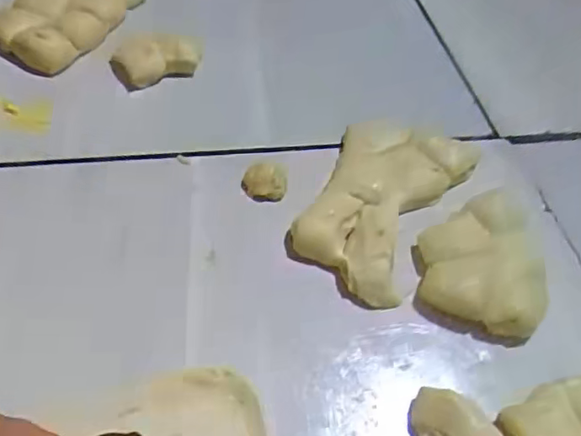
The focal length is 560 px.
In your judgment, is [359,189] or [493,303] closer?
[493,303]

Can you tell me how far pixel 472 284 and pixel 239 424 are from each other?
0.180 meters

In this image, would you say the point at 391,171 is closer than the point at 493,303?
No

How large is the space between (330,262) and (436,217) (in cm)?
10.2

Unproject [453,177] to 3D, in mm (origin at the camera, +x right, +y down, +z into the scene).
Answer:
(134, -34, 464)

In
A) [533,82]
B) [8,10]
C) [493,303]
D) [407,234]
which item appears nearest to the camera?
[493,303]

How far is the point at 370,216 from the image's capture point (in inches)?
16.45

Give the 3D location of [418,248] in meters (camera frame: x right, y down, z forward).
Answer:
(0.096, 0.023, 0.422)

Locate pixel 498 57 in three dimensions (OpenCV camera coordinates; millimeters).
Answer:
(220, -170, 595)

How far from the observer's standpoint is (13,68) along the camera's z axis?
0.495 meters

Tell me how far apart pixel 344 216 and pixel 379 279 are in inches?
2.29

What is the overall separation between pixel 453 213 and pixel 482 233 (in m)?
0.029

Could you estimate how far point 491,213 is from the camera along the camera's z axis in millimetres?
433

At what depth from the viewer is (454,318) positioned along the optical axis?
0.380 m

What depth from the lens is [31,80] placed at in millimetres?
499

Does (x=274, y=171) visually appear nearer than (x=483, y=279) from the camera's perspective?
No

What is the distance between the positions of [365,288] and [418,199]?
0.099 metres

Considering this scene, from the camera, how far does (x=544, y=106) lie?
625mm

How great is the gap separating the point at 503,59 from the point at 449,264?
304 mm

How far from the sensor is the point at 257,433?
33.8 cm

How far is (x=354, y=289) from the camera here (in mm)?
388

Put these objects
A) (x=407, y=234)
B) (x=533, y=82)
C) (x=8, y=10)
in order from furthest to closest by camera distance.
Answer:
1. (x=533, y=82)
2. (x=8, y=10)
3. (x=407, y=234)

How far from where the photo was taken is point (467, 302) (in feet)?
1.246
